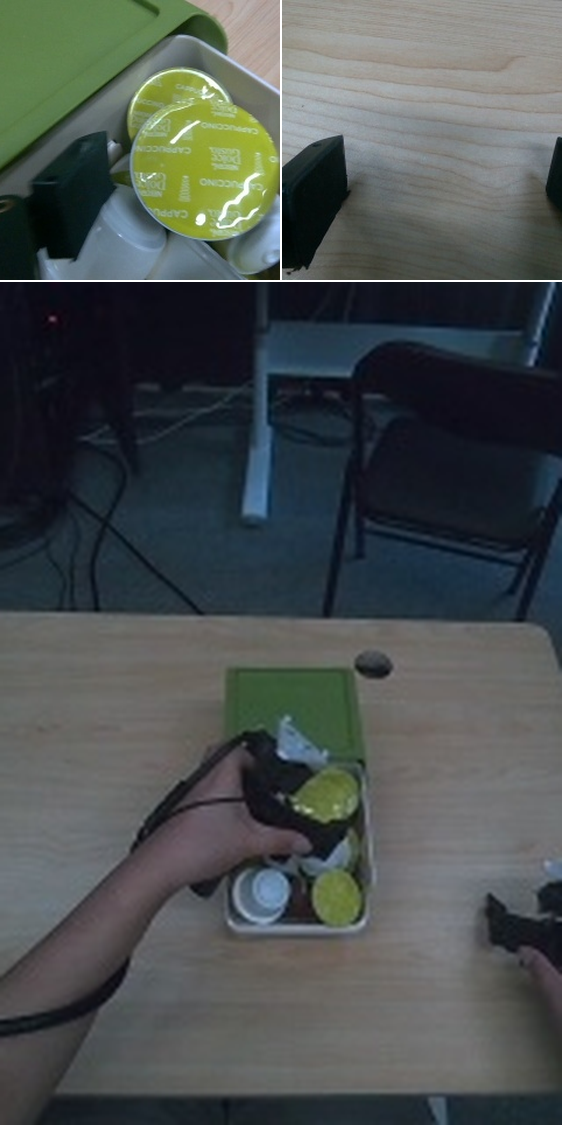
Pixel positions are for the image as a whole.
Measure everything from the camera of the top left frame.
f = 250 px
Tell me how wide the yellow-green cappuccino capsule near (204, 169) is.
Something like 5.3 cm.
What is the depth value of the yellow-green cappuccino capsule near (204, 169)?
Approximately 8.8 cm.
